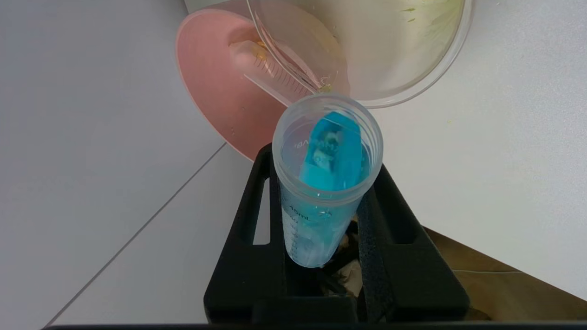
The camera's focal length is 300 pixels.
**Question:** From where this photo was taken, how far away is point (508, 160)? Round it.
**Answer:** 23 cm

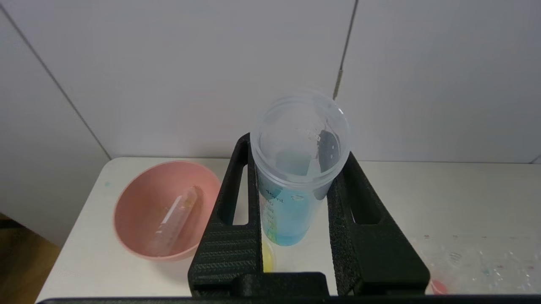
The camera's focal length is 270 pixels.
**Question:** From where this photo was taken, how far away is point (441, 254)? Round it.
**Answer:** 40 cm

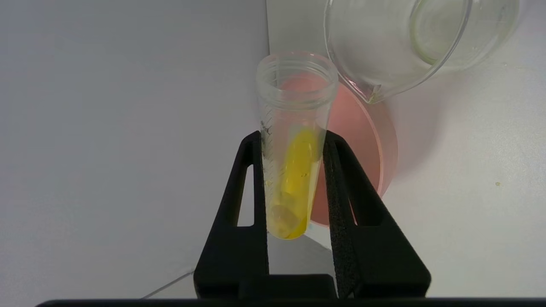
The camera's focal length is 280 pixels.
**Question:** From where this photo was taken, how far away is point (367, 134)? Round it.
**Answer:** 28 cm

